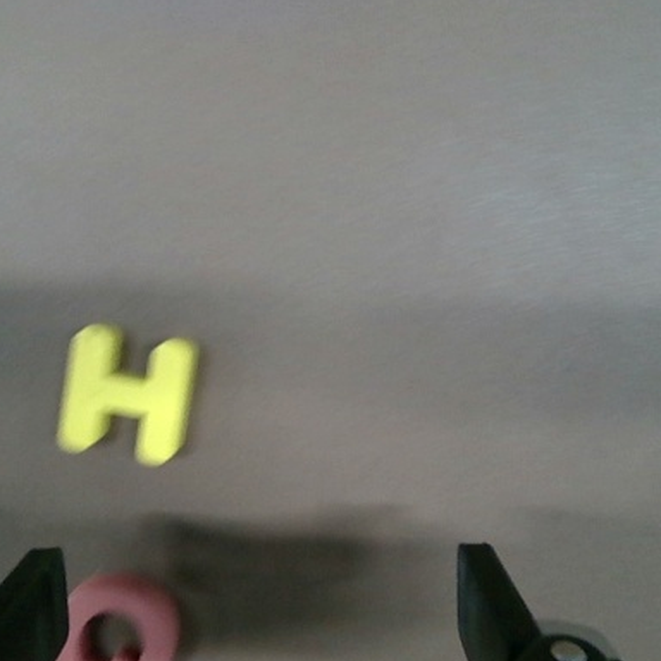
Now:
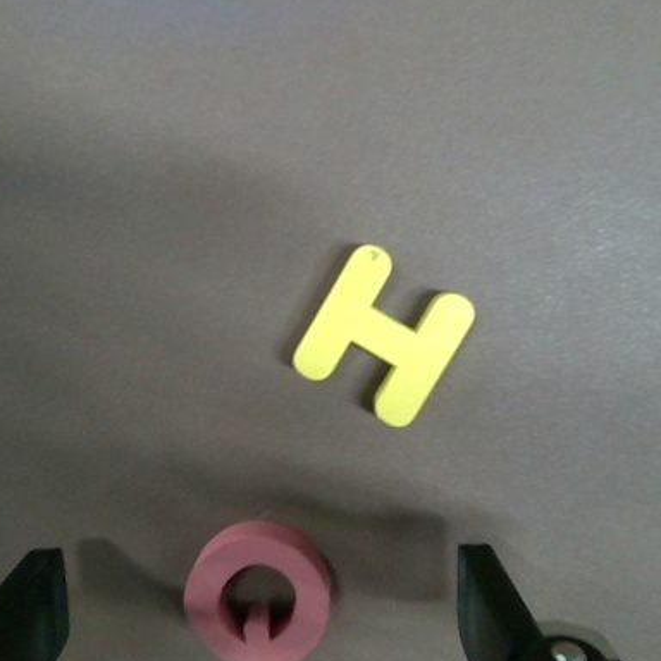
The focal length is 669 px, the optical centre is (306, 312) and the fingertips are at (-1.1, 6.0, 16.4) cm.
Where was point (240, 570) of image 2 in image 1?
[92, 618]
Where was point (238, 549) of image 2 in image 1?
[89, 601]
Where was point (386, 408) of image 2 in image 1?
[149, 454]
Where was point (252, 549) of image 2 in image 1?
[100, 599]
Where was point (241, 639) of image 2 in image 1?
out of view
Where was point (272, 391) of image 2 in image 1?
[57, 470]
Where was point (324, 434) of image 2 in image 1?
[117, 489]
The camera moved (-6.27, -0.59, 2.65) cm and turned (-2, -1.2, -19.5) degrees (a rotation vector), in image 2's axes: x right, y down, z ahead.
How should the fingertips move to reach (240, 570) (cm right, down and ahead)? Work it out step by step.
In image 1: (92, 618)
Lens distortion: small
Corrected for the turn = (92, 618) rotated by (2, 1.2, 19.5) degrees = (26, 504)
Disparity in x = 26 − 240 = -214 px
Pixels from centre = 26 − 306 = -280 px
Depth = (focal length × move right − pixels from centre × move ahead) / disparity = (669 × (-6.27) − (-280) × 2.65) / (-214) = (-4194.63 − (-742)) / (-214) = -3452.63 / (-214) = 16.1 cm
Right of the camera = (x − centre x) × depth / focal length = (240 − 306) × 16.1 / 669 = -1.6 cm
Down from the camera = (y − centre y) × depth / focal length = (570 − 312) × 16.1 / 669 = 6.2 cm
From the fingertips = (right, down, depth) − fingertips = (-1.6, 6.2, 16.1) − (-1.1, 6.0, 16.4) = (-0.5, 0.2, -0.3) cm
Between the fingers? yes
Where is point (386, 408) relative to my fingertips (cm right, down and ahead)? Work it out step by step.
In image 1: (149, 454)
Lens distortion: small
Corrected for the turn = (149, 454) rotated by (2, 1.2, 19.5) degrees = (130, 372)
Disparity in x = 130 − 386 = -256 px
Pixels from centre = 130 − 306 = -176 px
Depth = (focal length × move right − pixels from centre × move ahead) / disparity = (669 × (-6.27) − (-176) × 2.65) / (-256) = (-4194.63 − (-466.4)) / (-256) = -3728.23 / (-256) = 14.6 cm
Right of the camera = (x − centre x) × depth / focal length = (386 − 306) × 14.6 / 669 = 1.7 cm
Down from the camera = (y − centre y) × depth / focal length = (408 − 312) × 14.6 / 669 = 2.1 cm
From the fingertips = (right, down, depth) − fingertips = (1.7, 2.1, 14.6) − (-1.1, 6.0, 16.4) = (2.8, -3.9, -1.8) cm
Between the fingers? no
